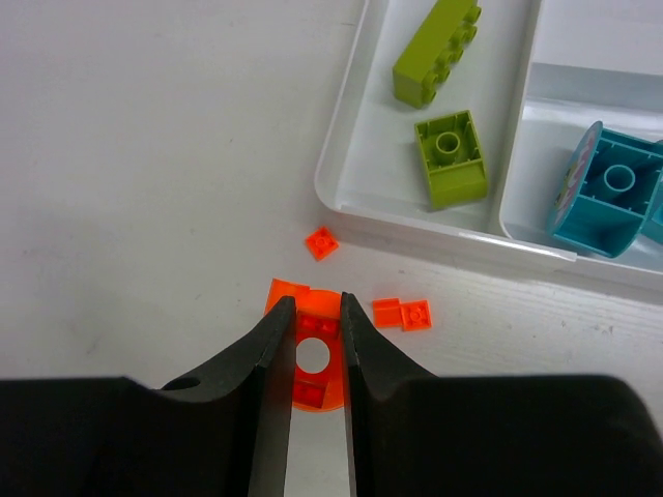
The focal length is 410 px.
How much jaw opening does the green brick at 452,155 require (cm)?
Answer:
Approx. 3.2 cm
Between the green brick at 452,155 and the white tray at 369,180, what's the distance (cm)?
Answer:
Approx. 5.3 cm
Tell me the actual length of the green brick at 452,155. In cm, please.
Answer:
Approx. 4.9 cm
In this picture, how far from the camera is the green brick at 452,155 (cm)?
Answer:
Approx. 22.9 cm
